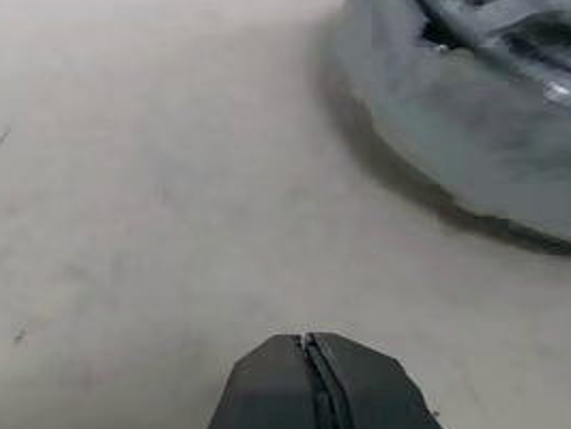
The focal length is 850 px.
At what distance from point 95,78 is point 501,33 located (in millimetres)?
74

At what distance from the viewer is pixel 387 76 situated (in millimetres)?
152

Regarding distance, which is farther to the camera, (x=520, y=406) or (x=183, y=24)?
(x=183, y=24)

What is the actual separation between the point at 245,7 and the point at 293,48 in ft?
0.052

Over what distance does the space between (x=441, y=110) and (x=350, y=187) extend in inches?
0.83

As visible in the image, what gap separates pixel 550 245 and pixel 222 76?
2.76 inches

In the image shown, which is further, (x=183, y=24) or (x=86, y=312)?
(x=183, y=24)

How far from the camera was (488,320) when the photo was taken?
14.0cm

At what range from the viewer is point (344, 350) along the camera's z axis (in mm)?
84

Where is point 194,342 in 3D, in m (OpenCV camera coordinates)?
(-0.014, 0.019, 0.124)

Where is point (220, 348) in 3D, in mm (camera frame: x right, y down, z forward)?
(-10, 20, 124)

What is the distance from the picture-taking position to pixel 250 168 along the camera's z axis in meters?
0.153

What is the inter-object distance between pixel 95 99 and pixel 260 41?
40 millimetres

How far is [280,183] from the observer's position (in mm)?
152

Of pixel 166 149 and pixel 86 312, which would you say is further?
pixel 166 149

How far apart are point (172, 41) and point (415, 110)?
0.180 feet

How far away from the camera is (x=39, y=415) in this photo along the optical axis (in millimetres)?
109

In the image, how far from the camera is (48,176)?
0.142 m

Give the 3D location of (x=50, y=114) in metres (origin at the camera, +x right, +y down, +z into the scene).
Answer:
(-0.042, -0.018, 0.153)

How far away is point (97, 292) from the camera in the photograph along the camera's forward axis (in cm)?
12.7

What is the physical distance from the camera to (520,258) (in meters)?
0.152
